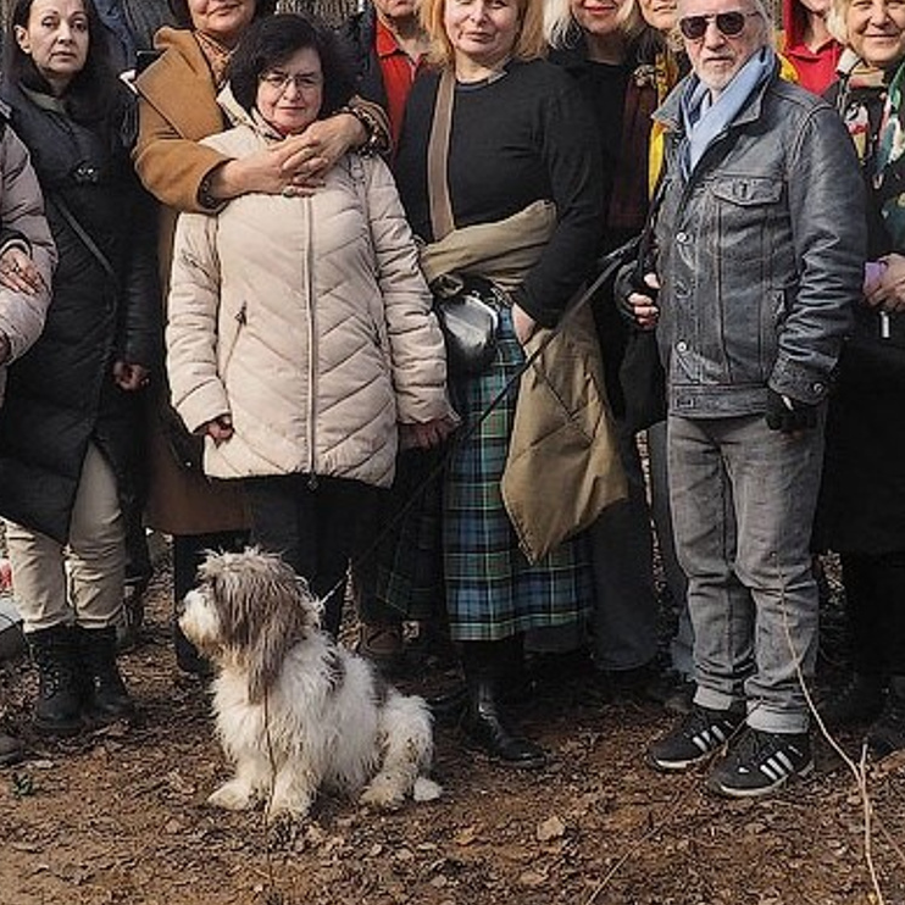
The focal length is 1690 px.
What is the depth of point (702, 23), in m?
3.306
